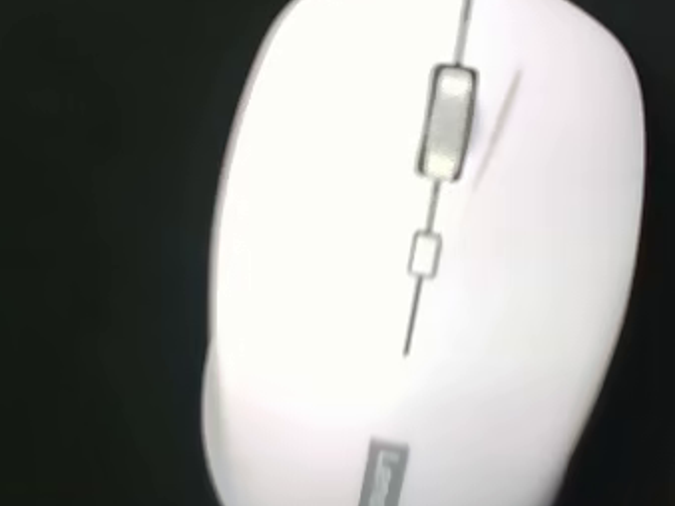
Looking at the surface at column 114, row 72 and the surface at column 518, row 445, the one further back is the surface at column 114, row 72.
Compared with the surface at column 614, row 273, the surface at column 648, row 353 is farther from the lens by 0.036 m.
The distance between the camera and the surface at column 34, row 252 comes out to 0.199 m.
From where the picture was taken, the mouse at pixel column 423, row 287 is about 0.155 m away.
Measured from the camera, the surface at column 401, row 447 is 0.159 m away.
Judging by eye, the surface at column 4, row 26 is 0.191 m from the camera.
